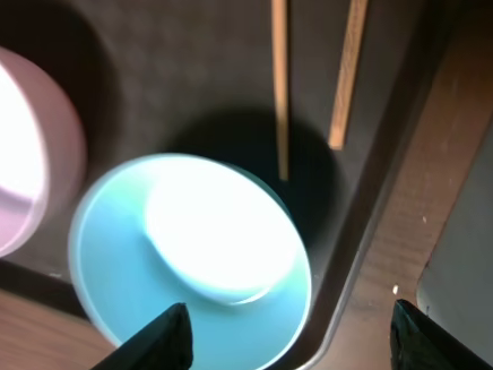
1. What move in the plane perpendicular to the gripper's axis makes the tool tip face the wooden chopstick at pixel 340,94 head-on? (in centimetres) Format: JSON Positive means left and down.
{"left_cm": -2.8, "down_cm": -4.3}
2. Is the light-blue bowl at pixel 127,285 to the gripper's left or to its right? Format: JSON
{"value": "left"}
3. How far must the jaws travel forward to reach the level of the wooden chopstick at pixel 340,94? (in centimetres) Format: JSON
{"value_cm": 11.7}
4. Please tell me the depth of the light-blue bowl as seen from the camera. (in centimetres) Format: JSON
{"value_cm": 20.7}
